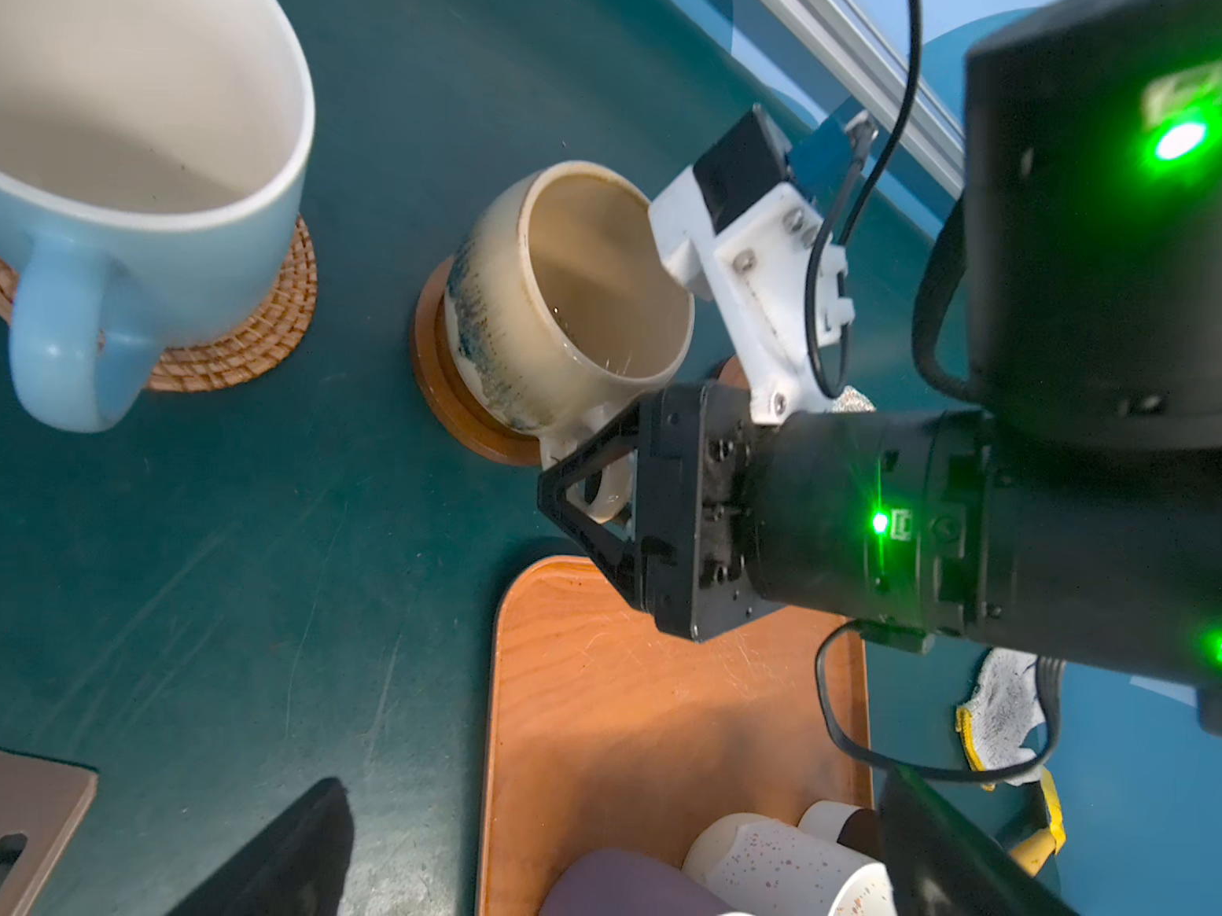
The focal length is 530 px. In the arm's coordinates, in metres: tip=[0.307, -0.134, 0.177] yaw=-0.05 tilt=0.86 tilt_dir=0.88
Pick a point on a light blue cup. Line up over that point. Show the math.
Light blue cup: pixel (99, 108)
Where the gripper would land: (383, 682)
Gap right in the picture ≈ -0.105 m
Gap up in the picture ≈ 0.169 m
Picture right, in the arm's axes = (cos(yaw), sin(yaw)) = (cos(-0.05), sin(-0.05)) = (0.999, -0.050)
Picture up, in the arm's axes = (-sin(yaw), cos(yaw)) = (0.050, 0.999)
Move = gap right * picture right + gap up * picture up = -0.105 * (0.999, -0.050) + 0.169 * (0.050, 0.999) = (-0.096, 0.174) m
New position = tip + move = (0.307, -0.134) + (-0.096, 0.174) = (0.211, 0.040) m
Distance to move = sqrt((-0.096)^2 + 0.174^2) = 0.199 m
Already lined up (within 0.02 m)? 0.199 >= 0.02, so no
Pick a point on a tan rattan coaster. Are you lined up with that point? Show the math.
Tan rattan coaster: pixel (209, 367)
Where the gripper would land: (383, 682)
Gap right in the picture ≈ -0.073 m
Gap up in the picture ≈ 0.115 m
Picture right, in the arm's axes = (cos(yaw), sin(yaw)) = (cos(-0.05), sin(-0.05)) = (0.999, -0.050)
Picture up, in the arm's axes = (-sin(yaw), cos(yaw)) = (0.050, 0.999)
Move = gap right * picture right + gap up * picture up = -0.073 * (0.999, -0.050) + 0.115 * (0.050, 0.999) = (-0.067, 0.119) m
New position = tip + move = (0.307, -0.134) + (-0.067, 0.119) = (0.240, -0.015) m
Distance to move = sqrt((-0.067)^2 + 0.119^2) = 0.137 m
Lined up (within 0.02 m)? 0.137 >= 0.02, so no
